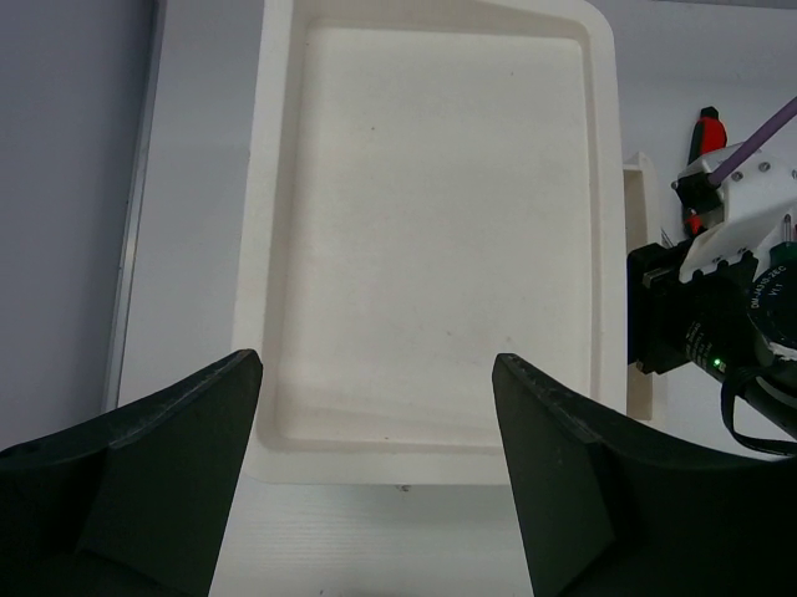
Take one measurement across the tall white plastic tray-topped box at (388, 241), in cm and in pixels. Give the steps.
Physical size: about 19.5 cm
Edges: (242, 241), (624, 241)
Size in pixels = 624 - 242 = 382 px
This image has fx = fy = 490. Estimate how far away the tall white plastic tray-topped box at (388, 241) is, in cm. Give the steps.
Depth = focal length * physical size / size in pixels = 490 * 19.5 / 382 = 25.0 cm
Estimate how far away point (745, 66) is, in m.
0.556
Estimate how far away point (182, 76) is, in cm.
52.8
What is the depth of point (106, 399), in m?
0.483
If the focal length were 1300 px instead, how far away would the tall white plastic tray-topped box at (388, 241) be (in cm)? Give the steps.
Depth = focal length * physical size / size in pixels = 1300 * 19.5 / 382 = 66.4 cm
